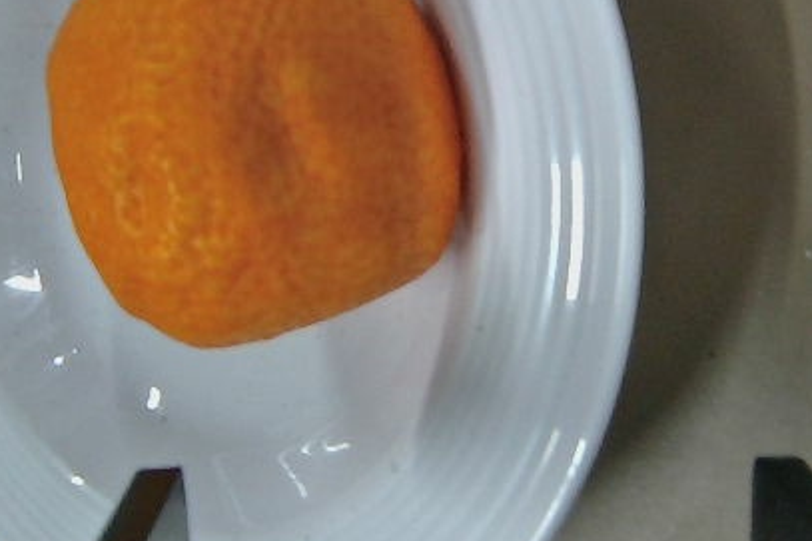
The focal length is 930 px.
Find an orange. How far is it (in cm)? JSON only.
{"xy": [256, 128], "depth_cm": 13.7}
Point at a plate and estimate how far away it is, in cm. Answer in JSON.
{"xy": [384, 458], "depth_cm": 18.4}
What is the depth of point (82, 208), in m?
0.151
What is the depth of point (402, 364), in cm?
18.6
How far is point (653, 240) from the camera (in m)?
0.171
